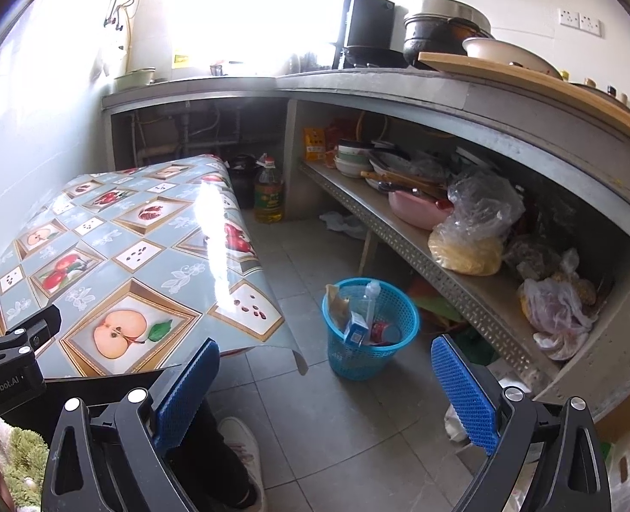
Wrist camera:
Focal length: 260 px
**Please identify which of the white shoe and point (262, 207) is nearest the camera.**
white shoe

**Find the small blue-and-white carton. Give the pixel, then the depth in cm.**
(356, 329), 57 centimetres

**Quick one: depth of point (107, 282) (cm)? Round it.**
27

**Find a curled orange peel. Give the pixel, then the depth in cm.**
no curled orange peel visible

